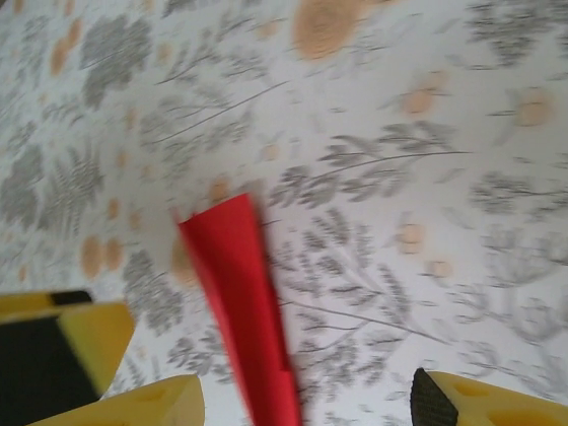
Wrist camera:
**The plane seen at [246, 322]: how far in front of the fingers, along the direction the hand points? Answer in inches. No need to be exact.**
5 in

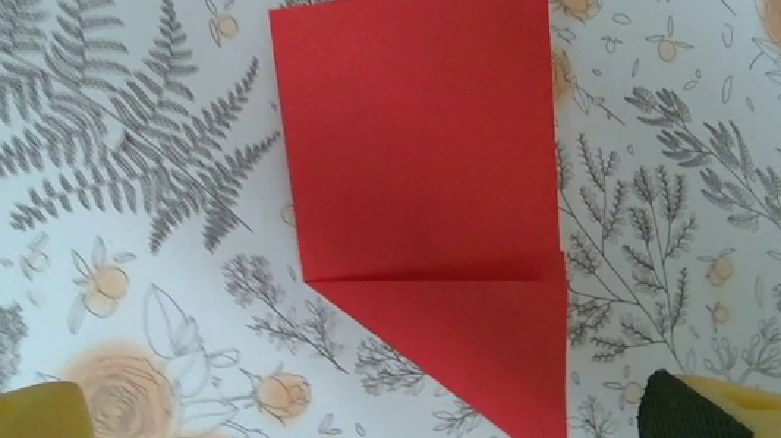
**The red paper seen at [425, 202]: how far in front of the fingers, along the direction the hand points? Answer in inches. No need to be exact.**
5 in

